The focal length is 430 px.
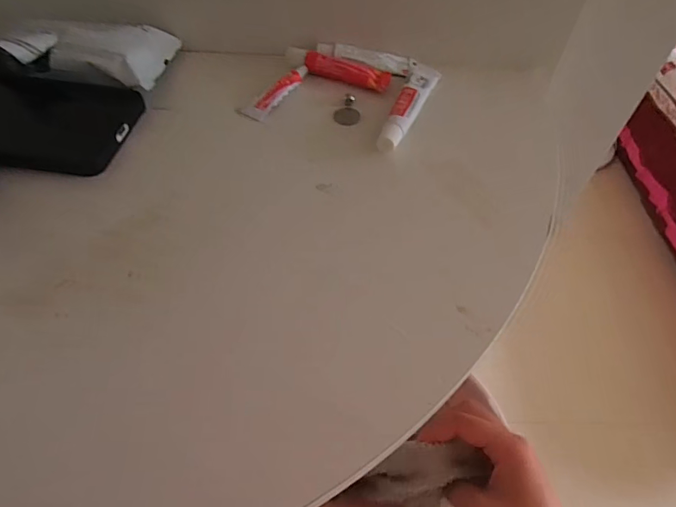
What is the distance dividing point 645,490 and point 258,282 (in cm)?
169.1

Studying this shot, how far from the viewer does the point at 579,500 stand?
1.363 metres

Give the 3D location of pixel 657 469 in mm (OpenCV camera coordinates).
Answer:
(1049, 709, 1381)

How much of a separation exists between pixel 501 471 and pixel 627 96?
35.9 cm

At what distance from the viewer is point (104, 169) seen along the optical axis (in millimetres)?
271

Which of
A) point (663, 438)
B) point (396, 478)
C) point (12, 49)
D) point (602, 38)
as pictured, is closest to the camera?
point (12, 49)

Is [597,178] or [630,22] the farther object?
[597,178]

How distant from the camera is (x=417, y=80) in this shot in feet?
1.052

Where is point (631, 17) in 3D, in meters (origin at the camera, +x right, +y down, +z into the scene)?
(0.254, -0.205, 0.366)

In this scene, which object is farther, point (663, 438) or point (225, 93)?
point (663, 438)

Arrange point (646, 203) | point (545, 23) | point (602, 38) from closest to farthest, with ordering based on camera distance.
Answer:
point (602, 38) < point (545, 23) < point (646, 203)

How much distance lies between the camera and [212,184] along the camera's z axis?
269 mm

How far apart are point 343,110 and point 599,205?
2039mm

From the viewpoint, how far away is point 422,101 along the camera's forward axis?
310 mm

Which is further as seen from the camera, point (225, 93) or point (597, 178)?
point (597, 178)

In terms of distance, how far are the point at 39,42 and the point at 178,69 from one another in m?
0.085

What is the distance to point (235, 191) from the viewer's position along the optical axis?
0.268 meters

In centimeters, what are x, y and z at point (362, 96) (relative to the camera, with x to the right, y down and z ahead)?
(1.8, -11.6, 31.9)

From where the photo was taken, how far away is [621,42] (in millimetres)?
381

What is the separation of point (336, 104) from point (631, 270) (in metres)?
1.982

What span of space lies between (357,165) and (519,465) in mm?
226

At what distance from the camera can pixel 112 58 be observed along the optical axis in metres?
0.292

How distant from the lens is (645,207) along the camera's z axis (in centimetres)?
198.4
